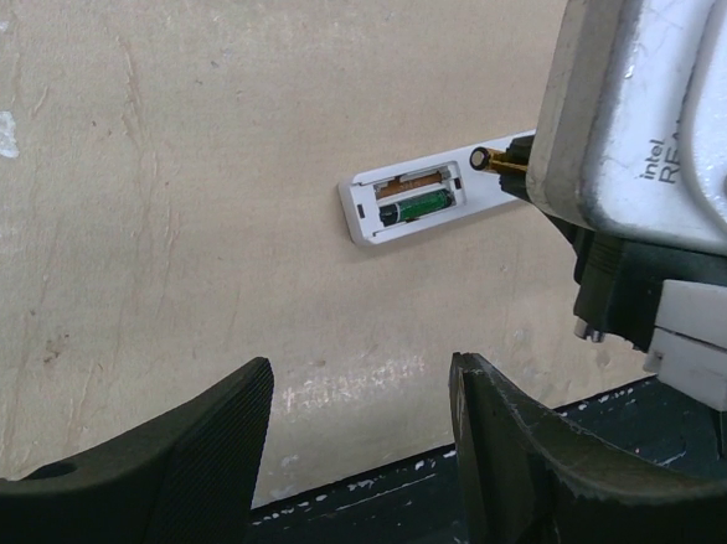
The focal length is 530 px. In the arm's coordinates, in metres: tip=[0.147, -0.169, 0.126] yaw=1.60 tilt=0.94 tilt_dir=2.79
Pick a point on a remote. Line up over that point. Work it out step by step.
Remote: pixel (365, 208)
Spot straight below the gripper: (264, 326)
Offset right in the image: about 0.043 m
Offset up in the image: about 0.058 m
Image right, in the arm's axes = (cos(yaw), sin(yaw)) = (cos(1.60), sin(1.60)) = (-0.029, 1.000)
Image up, in the arm's axes = (-sin(yaw), cos(yaw)) = (-1.000, -0.029)
Move = offset right * image right + offset up * image up = 0.043 * (-0.029, 1.000) + 0.058 * (-1.000, -0.029) = (-0.059, 0.041) m
New position = tip + move = (0.147, -0.169) + (-0.059, 0.041) = (0.088, -0.128) m
Length of the move = sqrt((-0.059)^2 + 0.041^2) = 0.072 m
Lined up already (within 0.02 m)? 0.072 >= 0.02, so no
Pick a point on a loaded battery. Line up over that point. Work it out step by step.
Loaded battery: pixel (416, 208)
Spot straight below the gripper: (264, 326)
Offset right in the image: about 0.071 m
Offset up in the image: about 0.059 m
Image right, in the arm's axes = (cos(yaw), sin(yaw)) = (cos(1.60), sin(1.60)) = (-0.029, 1.000)
Image up, in the arm's axes = (-sin(yaw), cos(yaw)) = (-1.000, -0.029)
Move = offset right * image right + offset up * image up = 0.071 * (-0.029, 1.000) + 0.059 * (-1.000, -0.029) = (-0.061, 0.069) m
New position = tip + move = (0.147, -0.169) + (-0.061, 0.069) = (0.086, -0.100) m
Length of the move = sqrt((-0.061)^2 + 0.069^2) = 0.092 m
Lined up already (within 0.02 m)? 0.092 >= 0.02, so no
